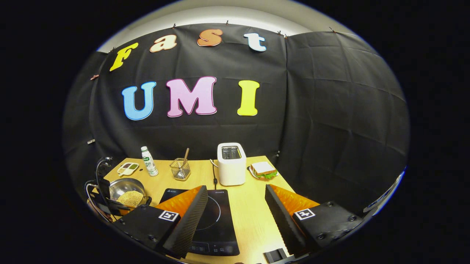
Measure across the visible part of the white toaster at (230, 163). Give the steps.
True span ≈ 12.1 cm
Opposite edges: (218, 165), (246, 162)
Span in pixels = sqrt((246 - 218)^2 + (165 - 162)^2) = 28 px
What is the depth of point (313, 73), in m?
0.67
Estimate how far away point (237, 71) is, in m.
0.78
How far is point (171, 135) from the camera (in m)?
0.83
